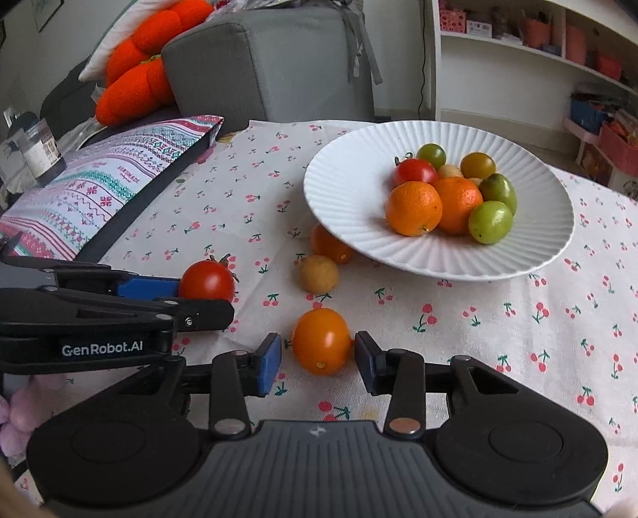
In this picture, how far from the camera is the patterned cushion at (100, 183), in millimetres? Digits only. 280
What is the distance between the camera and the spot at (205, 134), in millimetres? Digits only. 393
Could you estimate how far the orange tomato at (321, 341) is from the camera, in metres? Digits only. 0.132
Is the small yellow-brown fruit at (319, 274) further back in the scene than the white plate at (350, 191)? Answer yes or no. no
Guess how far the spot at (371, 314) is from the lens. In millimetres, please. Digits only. 182
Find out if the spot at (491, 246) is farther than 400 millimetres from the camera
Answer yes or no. no
